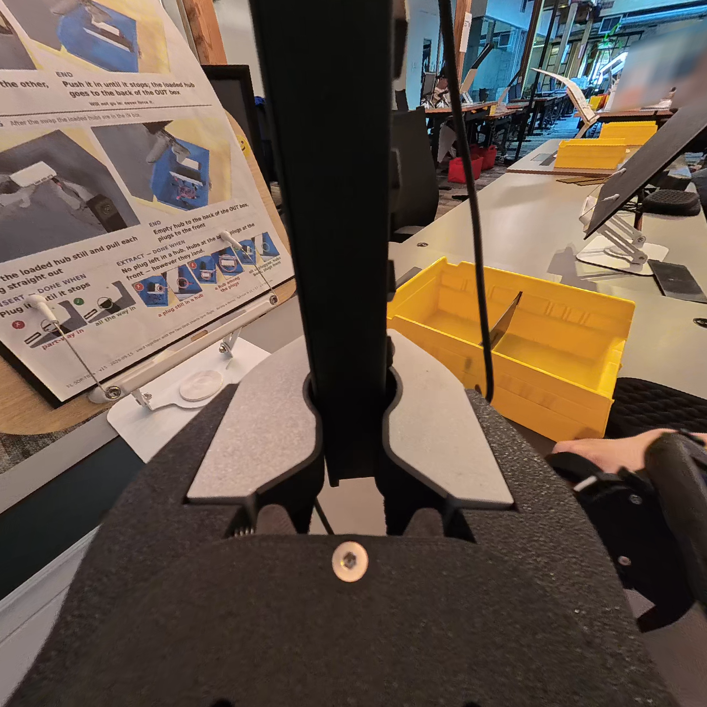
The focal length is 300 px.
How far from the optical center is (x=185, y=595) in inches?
1.77

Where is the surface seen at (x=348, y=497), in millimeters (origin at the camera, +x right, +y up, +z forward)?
(-5, -156, 322)

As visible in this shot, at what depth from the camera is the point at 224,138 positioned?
33.5cm

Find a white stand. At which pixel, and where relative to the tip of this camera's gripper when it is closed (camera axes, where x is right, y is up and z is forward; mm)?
(173, 394), offset (-266, -69, 297)

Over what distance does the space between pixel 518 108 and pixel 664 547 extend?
21.064 ft

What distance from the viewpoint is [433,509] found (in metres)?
0.06

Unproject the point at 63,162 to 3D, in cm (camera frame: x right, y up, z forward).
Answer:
(-24.0, 15.8, 24.5)

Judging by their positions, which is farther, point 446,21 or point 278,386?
point 446,21

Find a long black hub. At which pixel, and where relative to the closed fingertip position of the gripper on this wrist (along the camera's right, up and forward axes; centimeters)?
[329,191], offset (-0.4, 2.2, -8.8)

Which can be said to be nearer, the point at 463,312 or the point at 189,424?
the point at 189,424

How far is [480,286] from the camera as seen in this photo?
25.1 cm

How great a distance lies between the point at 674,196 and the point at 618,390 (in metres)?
1.16

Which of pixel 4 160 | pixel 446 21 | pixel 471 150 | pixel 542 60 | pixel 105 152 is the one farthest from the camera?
pixel 542 60

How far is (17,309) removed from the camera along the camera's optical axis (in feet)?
0.76

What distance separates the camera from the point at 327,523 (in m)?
0.30

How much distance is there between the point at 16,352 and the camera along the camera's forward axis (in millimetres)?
231

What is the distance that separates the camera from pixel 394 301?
0.45 m

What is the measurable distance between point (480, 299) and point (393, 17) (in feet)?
0.64

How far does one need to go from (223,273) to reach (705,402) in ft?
2.00

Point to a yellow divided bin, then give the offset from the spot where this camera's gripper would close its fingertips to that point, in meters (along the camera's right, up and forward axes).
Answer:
(535,336), offset (0.305, 0.019, 0.351)
